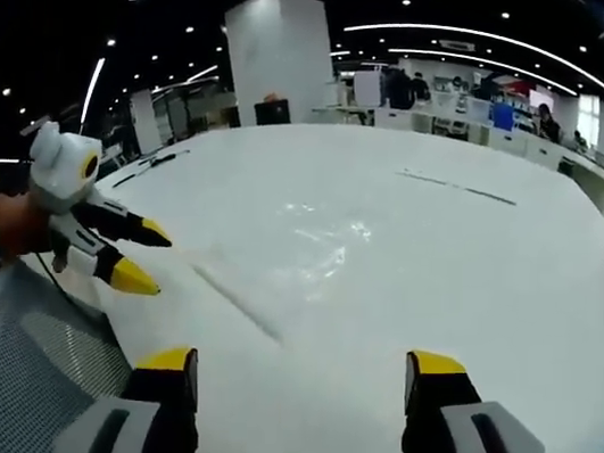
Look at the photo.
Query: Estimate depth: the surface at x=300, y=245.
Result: 12.3 inches
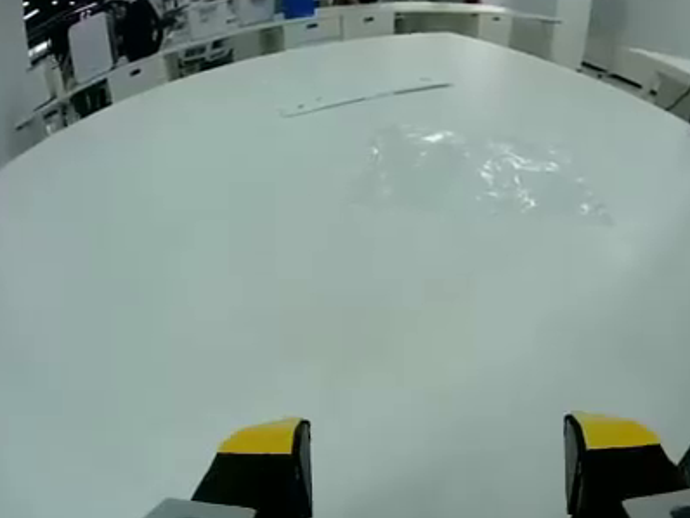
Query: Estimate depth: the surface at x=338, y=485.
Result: 6.1 inches
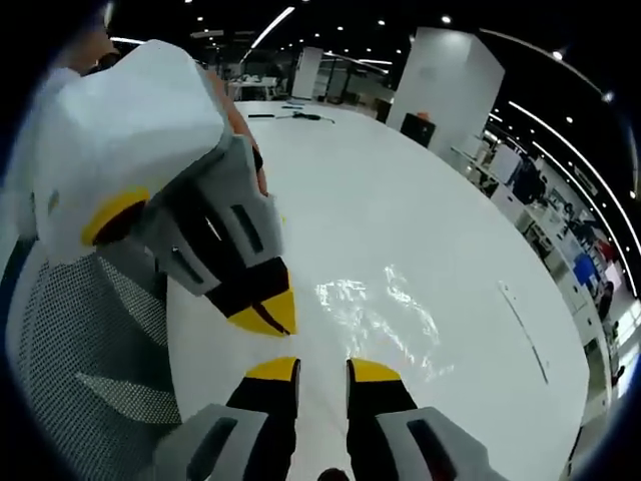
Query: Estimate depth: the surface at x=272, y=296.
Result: 4.8 inches
